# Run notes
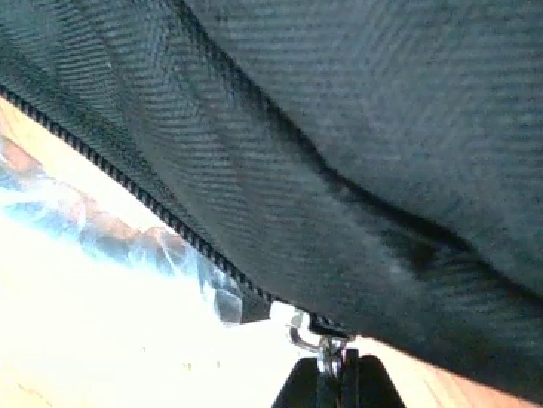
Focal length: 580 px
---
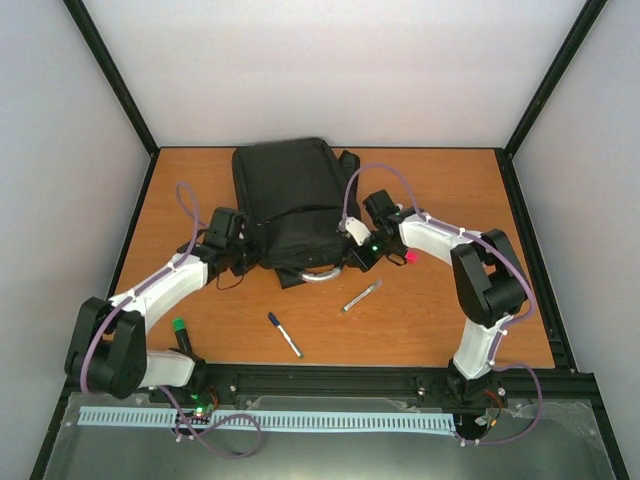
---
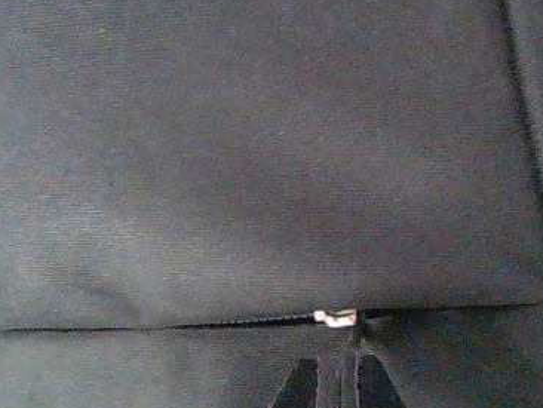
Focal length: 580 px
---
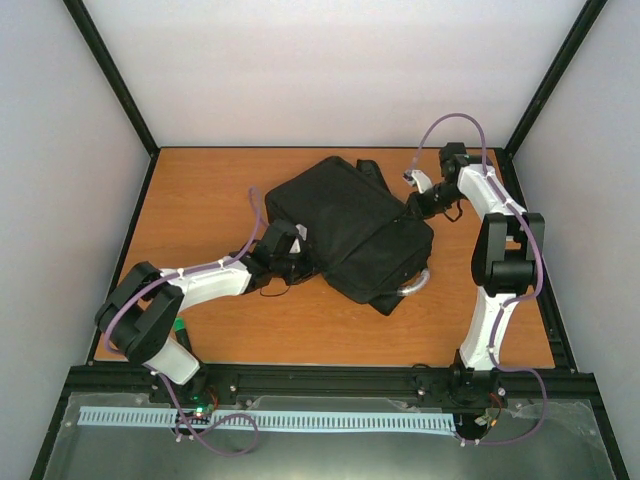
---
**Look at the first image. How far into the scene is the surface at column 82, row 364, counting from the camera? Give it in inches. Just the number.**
6.6

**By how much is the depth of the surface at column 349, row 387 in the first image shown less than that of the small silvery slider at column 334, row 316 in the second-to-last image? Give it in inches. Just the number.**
1.4

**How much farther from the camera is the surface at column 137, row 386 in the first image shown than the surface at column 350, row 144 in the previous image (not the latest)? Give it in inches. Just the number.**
1.7

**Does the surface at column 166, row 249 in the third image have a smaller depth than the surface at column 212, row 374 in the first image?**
Yes.

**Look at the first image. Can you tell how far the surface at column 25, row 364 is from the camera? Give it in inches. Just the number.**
6.9

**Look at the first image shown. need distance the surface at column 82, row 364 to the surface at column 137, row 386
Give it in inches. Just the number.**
0.7

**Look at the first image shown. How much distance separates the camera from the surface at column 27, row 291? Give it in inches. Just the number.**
6.9

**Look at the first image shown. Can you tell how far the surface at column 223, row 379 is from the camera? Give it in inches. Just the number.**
5.9

